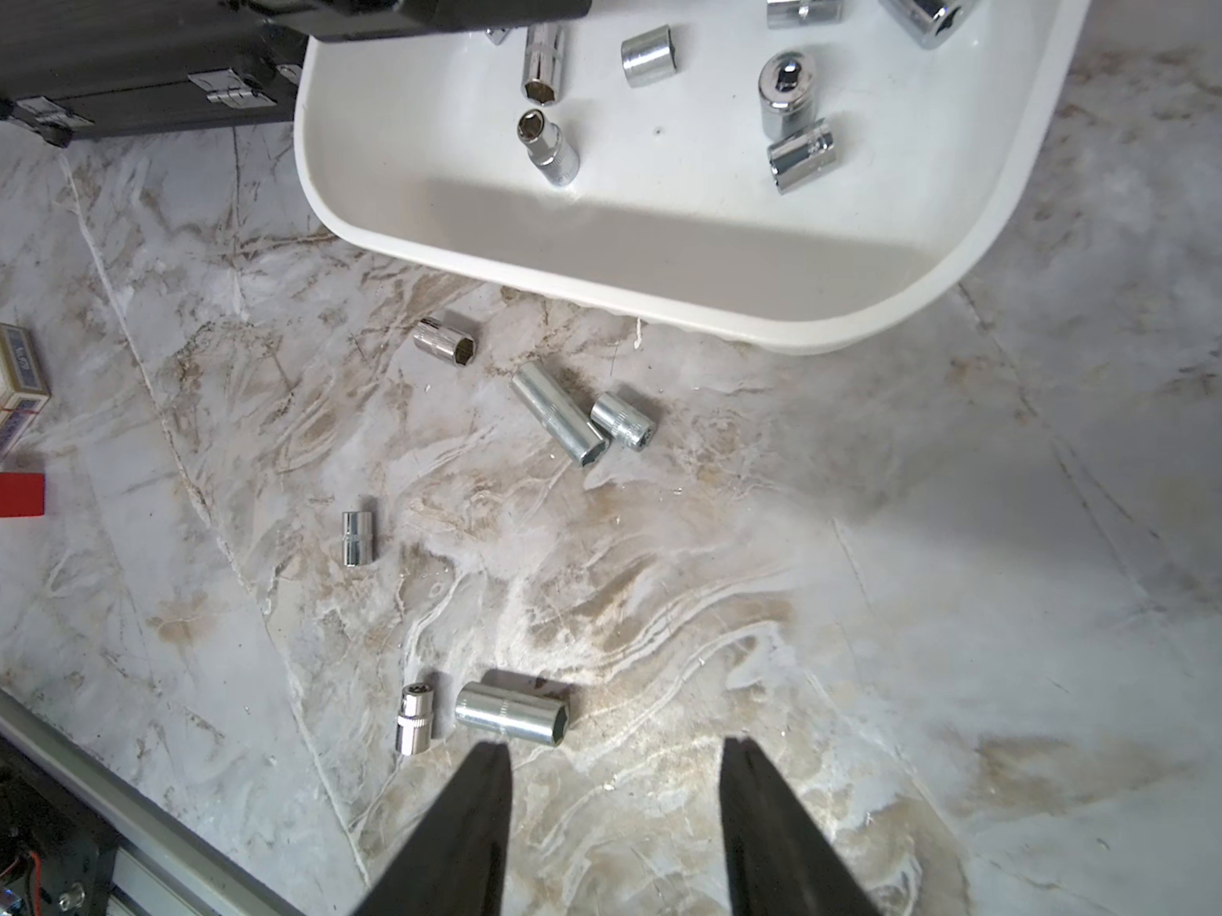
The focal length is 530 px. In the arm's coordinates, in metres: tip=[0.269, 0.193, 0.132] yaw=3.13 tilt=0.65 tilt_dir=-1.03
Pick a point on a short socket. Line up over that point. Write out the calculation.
Short socket: at (788, 76)
Spot straight below the gripper: (734, 631)
Error right in the image ≈ 0.026 m
Error up in the image ≈ 0.187 m
Image right, in the arm's axes = (cos(yaw), sin(yaw)) = (cos(3.13), sin(3.13)) = (-1.000, 0.012)
Image up, in the arm's axes = (-sin(yaw), cos(yaw)) = (-0.012, -1.000)
Move = error right * image right + error up * image up = 0.026 * (-1.000, 0.012) + 0.187 * (-0.012, -1.000) = (-0.028, -0.187) m
Goal = tip + move = (0.269, 0.193) + (-0.028, -0.187) = (0.241, 0.006) m
Distance to move = sqrt((-0.028)^2 + (-0.187)^2) = 0.189 m
Lined up before the move (within 0.02 m)? 0.189 >= 0.02, so no
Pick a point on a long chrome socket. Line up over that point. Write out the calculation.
Long chrome socket: at (537, 389)
Spot straight below the gripper: (734, 631)
Error right in the image ≈ -0.078 m
Error up in the image ≈ 0.091 m
Image right, in the arm's axes = (cos(yaw), sin(yaw)) = (cos(3.13), sin(3.13)) = (-1.000, 0.012)
Image up, in the arm's axes = (-sin(yaw), cos(yaw)) = (-0.012, -1.000)
Move = error right * image right + error up * image up = -0.078 * (-1.000, 0.012) + 0.091 * (-0.012, -1.000) = (0.077, -0.092) m
Goal = tip + move = (0.269, 0.193) + (0.077, -0.092) = (0.346, 0.101) m
Distance to move = sqrt(0.077^2 + (-0.092)^2) = 0.120 m
Lined up before the move (within 0.02 m)? 0.120 >= 0.02, so no
